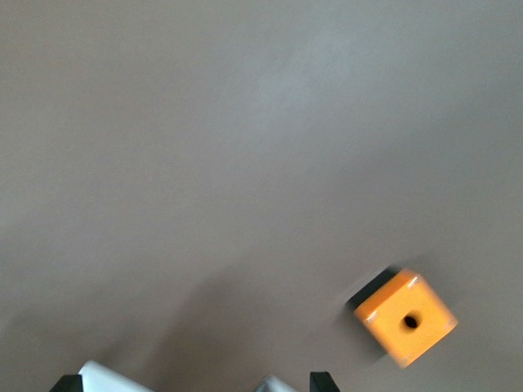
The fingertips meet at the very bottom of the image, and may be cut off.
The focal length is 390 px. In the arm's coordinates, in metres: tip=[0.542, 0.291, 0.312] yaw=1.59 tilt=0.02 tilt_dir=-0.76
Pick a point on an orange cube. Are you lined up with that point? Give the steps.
Orange cube: pixel (406, 316)
Where the gripper would land: (213, 256)
Gap right in the picture ≈ 0.218 m
Gap up in the picture ≈ -0.063 m
Picture right, in the arm's axes = (cos(yaw), sin(yaw)) = (cos(1.59), sin(1.59)) = (-0.019, 1.000)
Picture up, in the arm's axes = (-sin(yaw), cos(yaw)) = (-1.000, -0.019)
Move = gap right × picture right + gap up × picture up = 0.218 × (-0.019, 1.000) + (-0.063) × (-1.000, -0.019) = (0.059, 0.219) m
New position = tip + move = (0.542, 0.291) + (0.059, 0.219) = (0.601, 0.510) m
Distance to move = √(0.059² + 0.219²) = 0.227 m
Lined up (within 0.02 m)? 0.227 ≥ 0.02, so no
